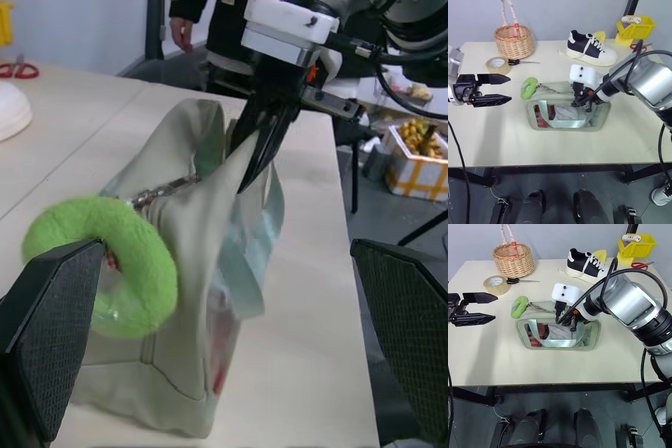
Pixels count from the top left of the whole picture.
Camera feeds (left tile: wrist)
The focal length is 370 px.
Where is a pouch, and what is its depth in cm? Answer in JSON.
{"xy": [196, 308], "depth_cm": 16.8}
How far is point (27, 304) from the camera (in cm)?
6.4
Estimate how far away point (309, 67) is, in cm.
25.0
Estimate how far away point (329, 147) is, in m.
0.631
